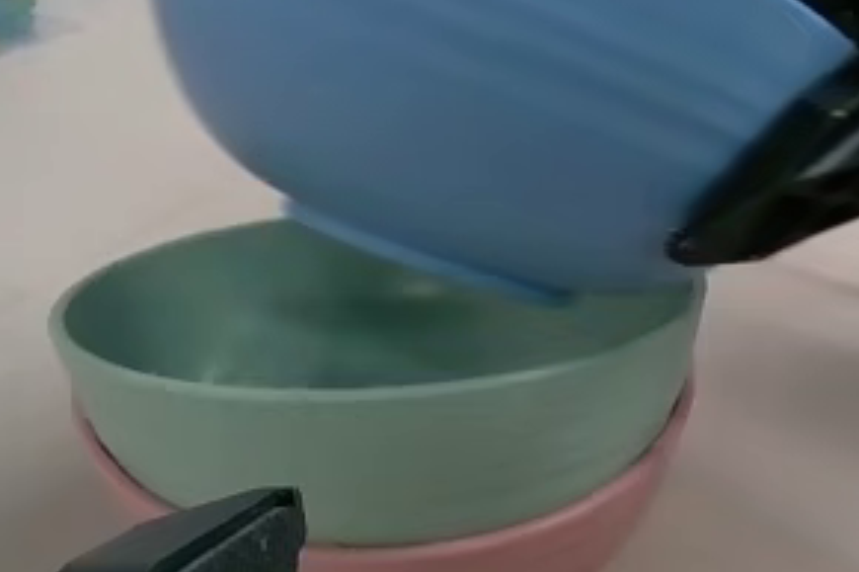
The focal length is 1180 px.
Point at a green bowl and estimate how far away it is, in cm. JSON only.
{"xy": [253, 357], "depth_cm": 29.4}
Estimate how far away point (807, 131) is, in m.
0.20
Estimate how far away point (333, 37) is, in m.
0.19
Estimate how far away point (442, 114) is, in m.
0.19
